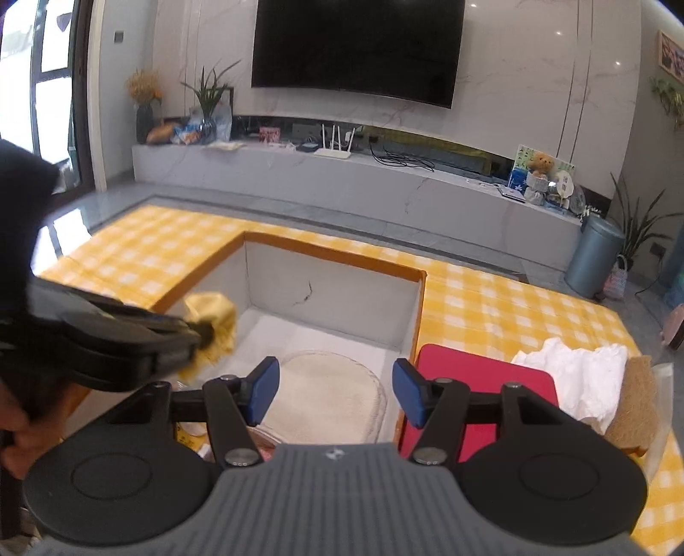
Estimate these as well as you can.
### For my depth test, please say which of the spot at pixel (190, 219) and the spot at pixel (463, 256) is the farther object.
The spot at pixel (463, 256)

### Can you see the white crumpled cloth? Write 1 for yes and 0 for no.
1

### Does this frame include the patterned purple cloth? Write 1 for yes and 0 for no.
0

